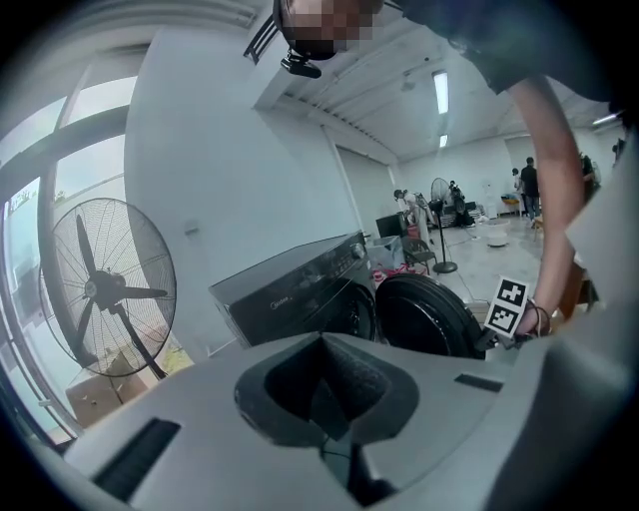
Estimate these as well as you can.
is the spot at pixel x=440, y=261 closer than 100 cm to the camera No.
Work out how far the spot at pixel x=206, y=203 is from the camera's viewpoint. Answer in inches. Approximately 36.3 in.
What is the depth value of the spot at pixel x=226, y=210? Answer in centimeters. Approximately 103.1 cm.
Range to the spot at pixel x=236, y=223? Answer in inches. Approximately 42.5 in.
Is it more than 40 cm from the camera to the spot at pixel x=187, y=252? Yes.
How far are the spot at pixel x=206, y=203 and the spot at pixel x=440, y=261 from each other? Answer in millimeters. Approximately 2913 mm.
